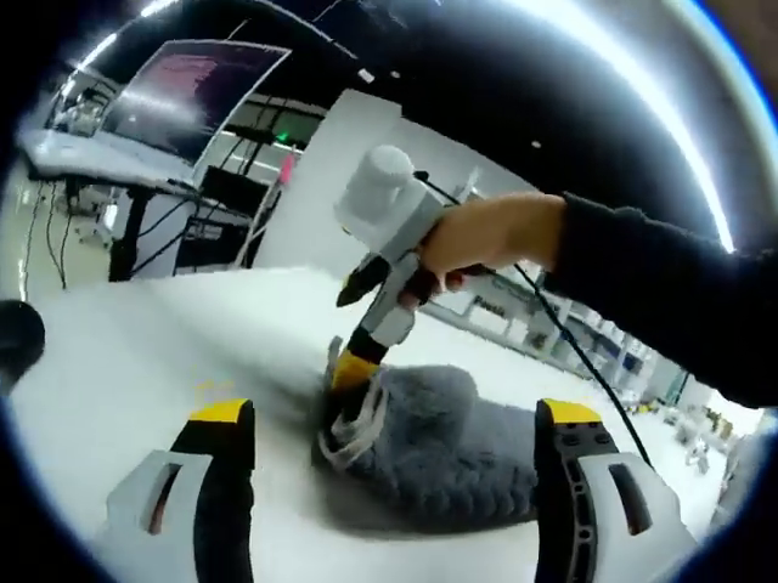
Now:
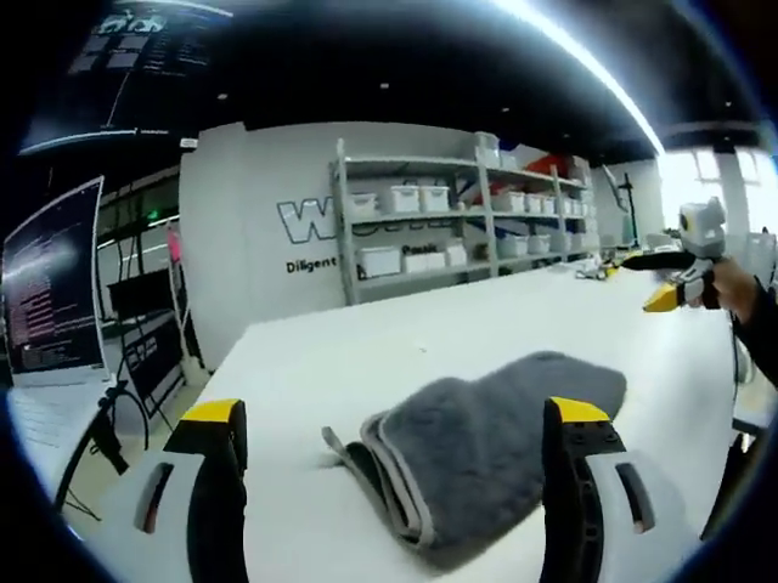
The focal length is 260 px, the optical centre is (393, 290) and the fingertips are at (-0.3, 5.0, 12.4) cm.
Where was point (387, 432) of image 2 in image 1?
[383, 379]
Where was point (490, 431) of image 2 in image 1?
[478, 433]
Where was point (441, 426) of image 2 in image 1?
[436, 400]
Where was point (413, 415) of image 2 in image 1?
[417, 380]
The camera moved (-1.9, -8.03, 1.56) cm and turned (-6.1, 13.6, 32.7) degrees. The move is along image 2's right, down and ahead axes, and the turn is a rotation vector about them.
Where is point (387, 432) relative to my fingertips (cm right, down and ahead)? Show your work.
Match in image 1: (383, 379)
Lens distortion: too large to triangulate
Depth by eye ≈ 24.5 cm
Right of the camera ≈ -0.7 cm
Down from the camera ≈ 15.1 cm
Offset = (right, down, depth) - fingertips = (-0.7, 15.1, 24.5) - (-0.3, 5.0, 12.4) = (-0.4, 10.1, 12.1) cm
Between the fingers? no
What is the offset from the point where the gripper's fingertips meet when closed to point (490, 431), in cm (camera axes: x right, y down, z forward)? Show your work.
Match in image 1: (478, 433)
Lens distortion: too large to triangulate
Depth by eye ≈ 21.6 cm
Right of the camera ≈ 9.6 cm
Down from the camera ≈ 14.0 cm
Offset = (right, down, depth) - fingertips = (9.6, 14.0, 21.6) - (-0.3, 5.0, 12.4) = (9.9, 9.0, 9.2) cm
Between the fingers? no
